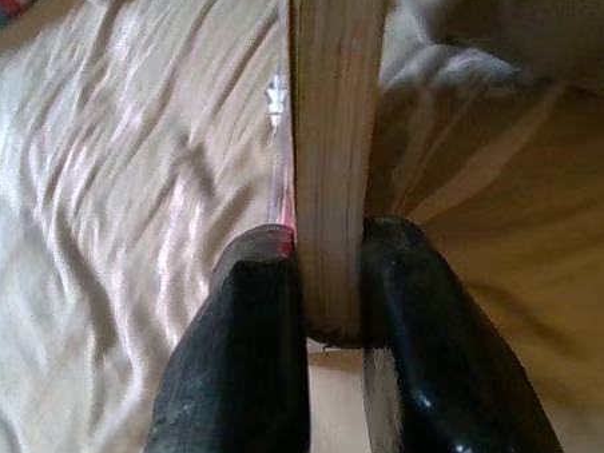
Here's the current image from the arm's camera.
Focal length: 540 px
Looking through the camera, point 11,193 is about 54 centimeters away.
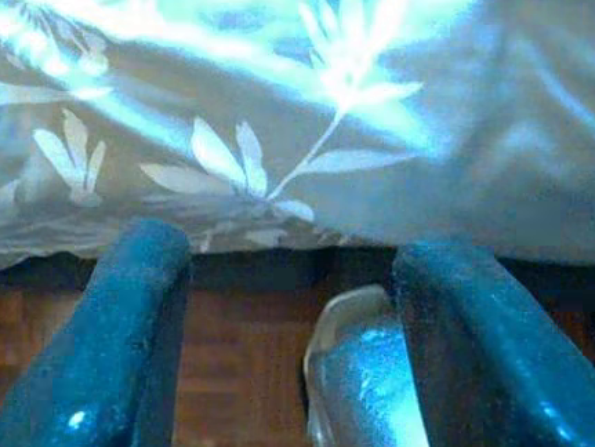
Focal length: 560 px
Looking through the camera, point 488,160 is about 23 centimeters away.
